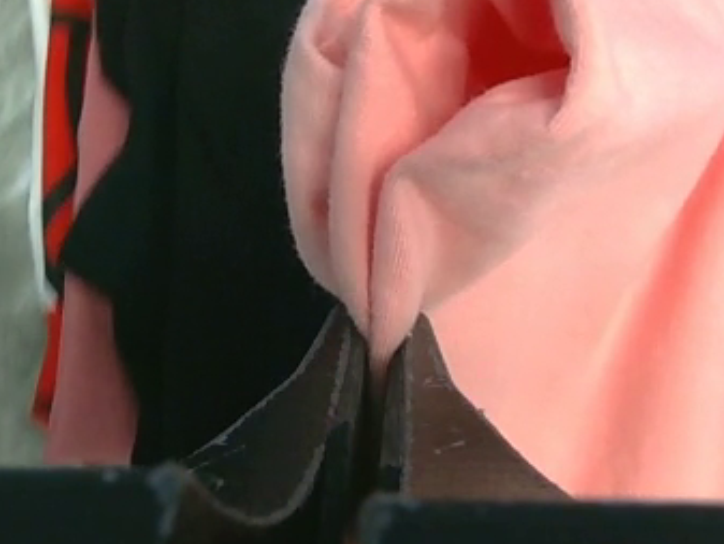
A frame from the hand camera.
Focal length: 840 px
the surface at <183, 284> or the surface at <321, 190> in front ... The surface at <321, 190>.
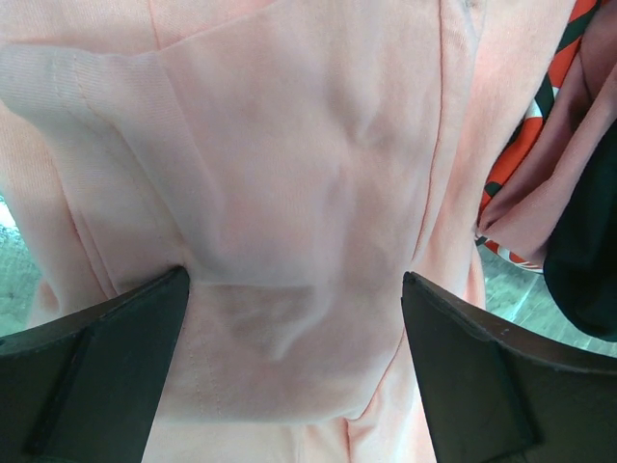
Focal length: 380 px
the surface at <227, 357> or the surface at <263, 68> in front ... The surface at <263, 68>.
